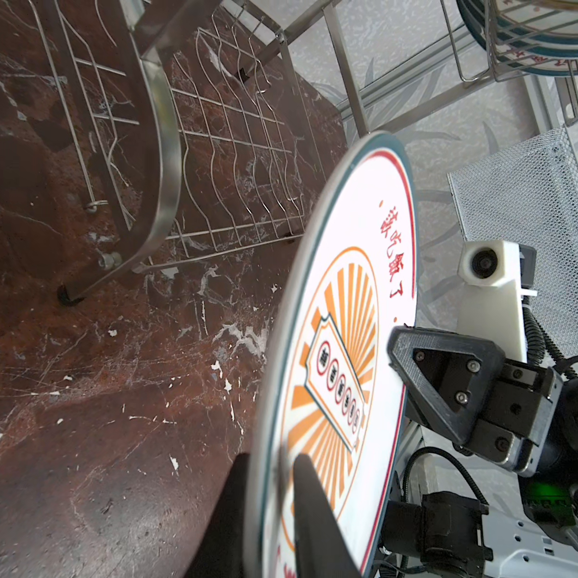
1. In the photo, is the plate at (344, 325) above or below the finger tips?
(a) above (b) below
a
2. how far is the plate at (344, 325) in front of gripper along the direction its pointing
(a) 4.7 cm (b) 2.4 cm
a
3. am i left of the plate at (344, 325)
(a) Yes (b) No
a
